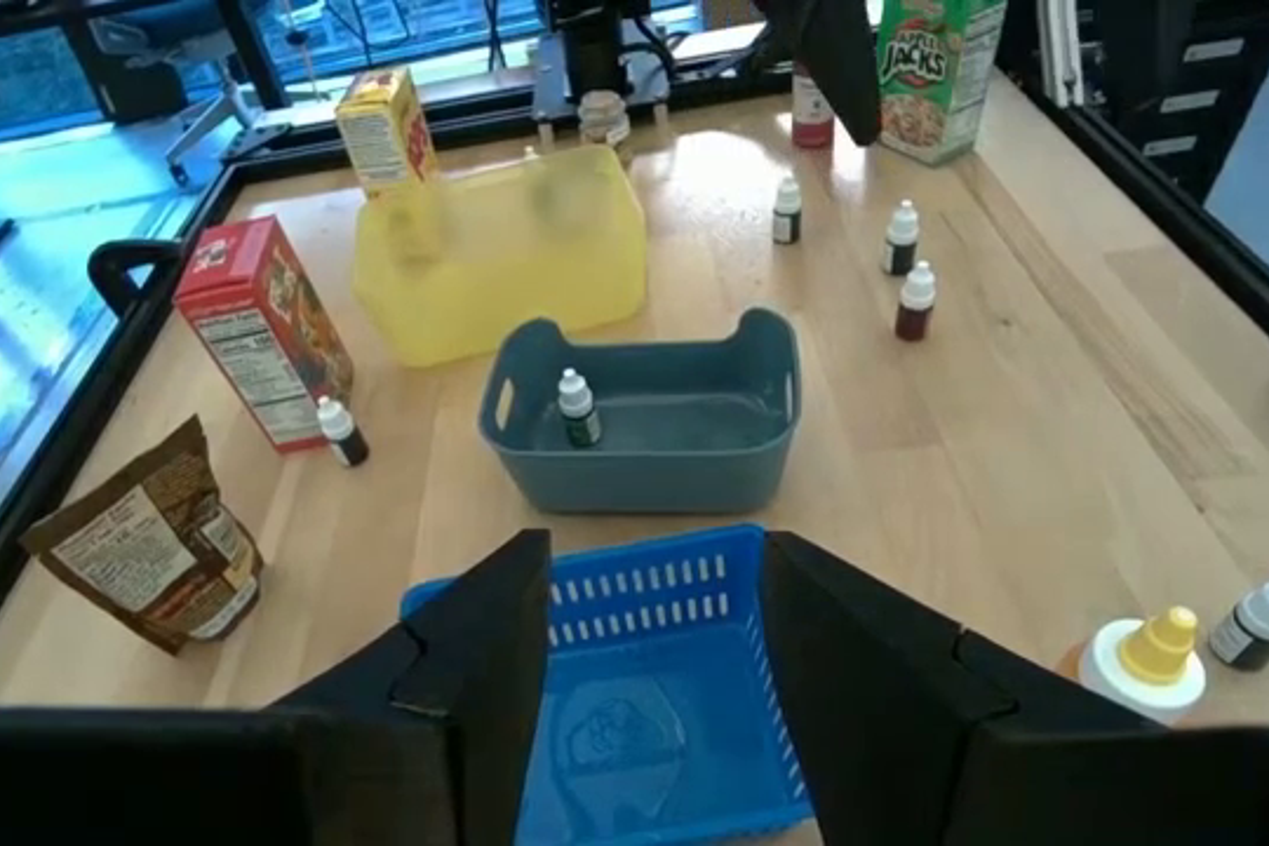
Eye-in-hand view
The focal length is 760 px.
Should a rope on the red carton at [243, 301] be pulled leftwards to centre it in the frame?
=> no
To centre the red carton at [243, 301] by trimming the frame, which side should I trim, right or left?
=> right
